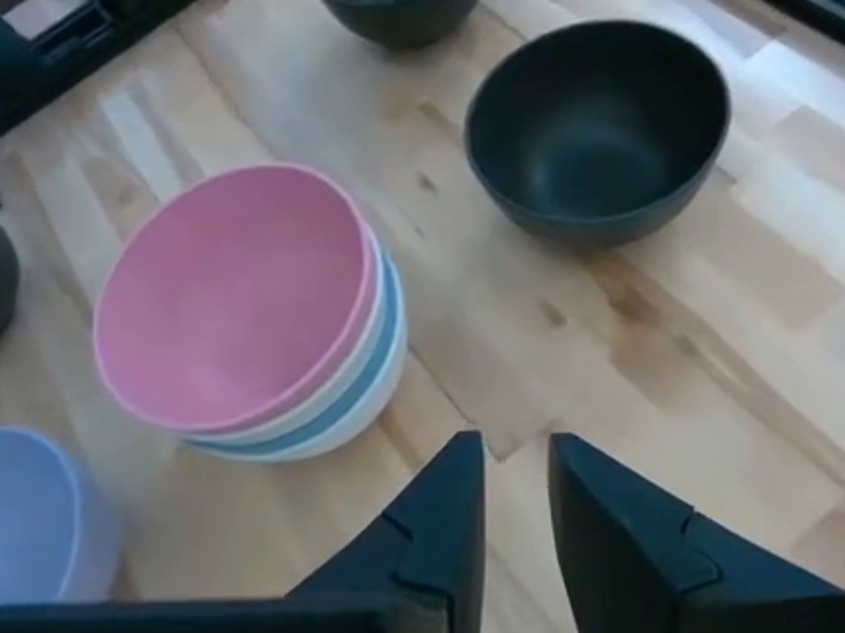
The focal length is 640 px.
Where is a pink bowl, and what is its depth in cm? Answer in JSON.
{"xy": [240, 292], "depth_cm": 37.5}
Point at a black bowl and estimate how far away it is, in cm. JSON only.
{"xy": [596, 126], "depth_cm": 42.1}
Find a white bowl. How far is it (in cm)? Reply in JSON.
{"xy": [347, 418], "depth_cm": 32.7}
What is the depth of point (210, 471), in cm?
41.0
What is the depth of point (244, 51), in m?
0.582
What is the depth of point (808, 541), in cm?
31.6
